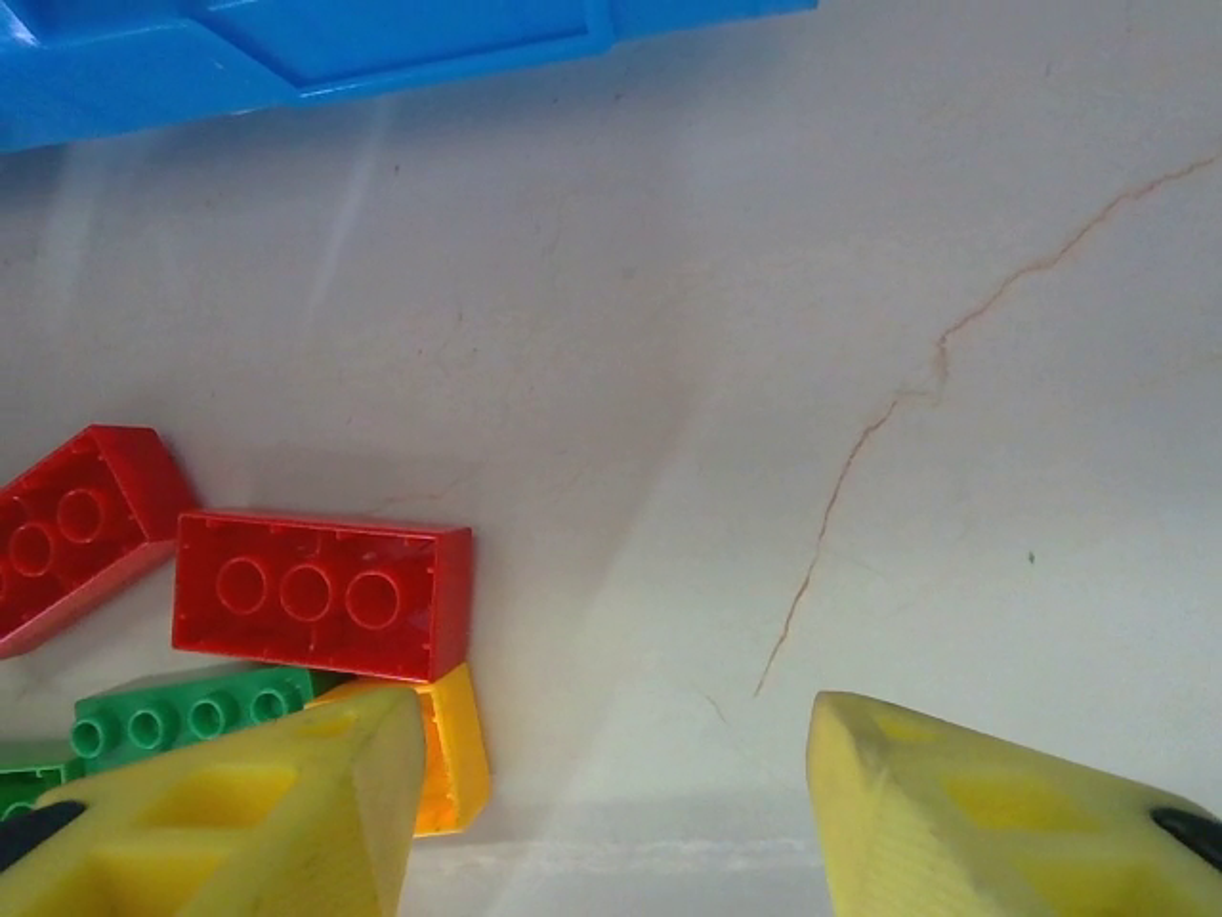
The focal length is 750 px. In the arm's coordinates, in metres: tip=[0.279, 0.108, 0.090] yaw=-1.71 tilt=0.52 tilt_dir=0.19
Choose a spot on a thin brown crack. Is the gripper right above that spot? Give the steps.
Thin brown crack: pixel (1045, 262)
Spot straight below the gripper: (676, 614)
Offset right in the picture ≈ 0.077 m
Offset up in the picture ≈ 0.077 m
Picture right, in the arm's axes = (cos(yaw), sin(yaw)) = (cos(-1.71), sin(-1.71)) = (-0.139, -0.990)
Picture up, in the arm's axes = (-sin(yaw), cos(yaw)) = (0.990, -0.139)
Move = offset right × picture right + offset up × picture up = 0.077 × (-0.139, -0.990) + 0.077 × (0.990, -0.139) = (0.066, -0.087) m
Goal = tip + move = (0.279, 0.108) + (0.066, -0.087) = (0.345, 0.021) m
Length of the move = √(0.066² + (-0.087)²) = 0.109 m
Lined up (within 0.02 m)? 0.109 ≥ 0.02, so no
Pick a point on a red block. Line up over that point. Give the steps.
Red block: pixel (90, 514)
Spot straight below the gripper: (676, 614)
Offset right in the picture ≈ -0.137 m
Offset up in the picture ≈ 0.021 m
Picture right, in the arm's axes = (cos(yaw), sin(yaw)) = (cos(-1.71), sin(-1.71)) = (-0.139, -0.990)
Picture up, in the arm's axes = (-sin(yaw), cos(yaw)) = (0.990, -0.139)
Move = offset right × picture right + offset up × picture up = -0.137 × (-0.139, -0.990) + 0.021 × (0.990, -0.139) = (0.040, 0.133) m
Goal = tip + move = (0.279, 0.108) + (0.040, 0.133) = (0.319, 0.241) m
Length of the move = √(0.040² + 0.133²) = 0.139 m
Lined up to begin with (within 0.02 m)? 0.139 ≥ 0.02, so no
